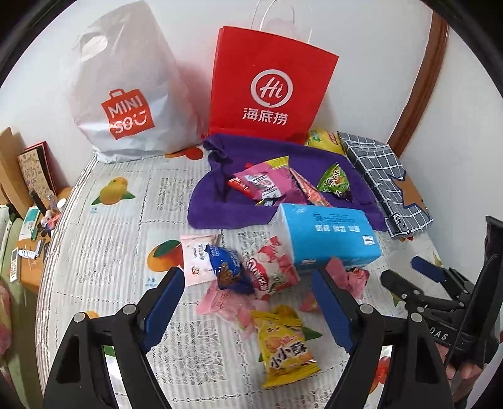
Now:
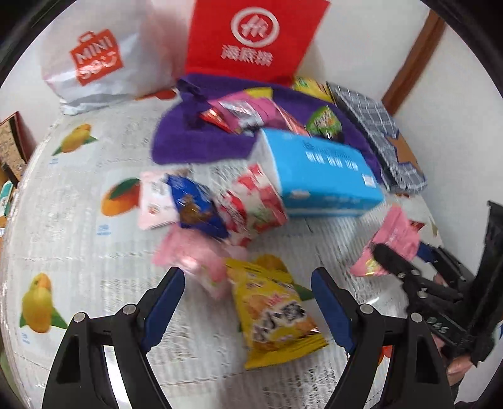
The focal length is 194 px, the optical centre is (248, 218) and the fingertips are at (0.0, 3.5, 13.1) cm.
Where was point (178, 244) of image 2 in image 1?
[216, 299]
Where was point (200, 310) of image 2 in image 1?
[232, 346]
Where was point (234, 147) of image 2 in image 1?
[257, 216]
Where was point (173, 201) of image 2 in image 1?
[210, 265]
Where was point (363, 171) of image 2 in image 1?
[364, 232]
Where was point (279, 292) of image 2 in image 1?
[290, 335]
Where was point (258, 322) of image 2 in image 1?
[274, 355]
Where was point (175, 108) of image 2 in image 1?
[206, 178]
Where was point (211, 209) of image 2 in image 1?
[240, 271]
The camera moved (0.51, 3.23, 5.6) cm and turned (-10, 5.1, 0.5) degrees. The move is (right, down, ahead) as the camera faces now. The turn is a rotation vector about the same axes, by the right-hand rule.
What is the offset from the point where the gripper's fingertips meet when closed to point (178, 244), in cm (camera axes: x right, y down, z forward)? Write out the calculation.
Same point in image 1: (216, 299)
Lens distortion: small
With the camera's turn undone = (216, 299) rotated by (10, -5.1, -0.5) degrees = (201, 263)
Parallax in x = 201 - 178 = 23 px
Pixels from centre = 201 - 248 = -47 px
Depth = (focal length * move right - pixels from centre * move ahead) / parallax = (194 * 0.51 - (-47) * 5.6) / 23 = (98.94 - (-263.2)) / 23 = 362.14 / 23 = 15.7 cm
Right of the camera ~ -5.9 cm
Down from the camera ~ 2.2 cm
Offset = (right, down, depth) - fingertips = (-5.9, 2.2, 15.7) - (0.0, 3.5, 13.1) = (-5.9, -1.3, 2.6) cm
Between the fingers? no
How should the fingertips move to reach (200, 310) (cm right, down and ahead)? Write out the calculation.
Same point in image 1: (232, 346)
Lens distortion: too large to triangulate
Depth ~ 14.3 cm
Right of the camera ~ -3.9 cm
Down from the camera ~ 7.6 cm
Offset = (right, down, depth) - fingertips = (-3.9, 7.6, 14.3) - (0.0, 3.5, 13.1) = (-3.9, 4.1, 1.2) cm
Between the fingers? no
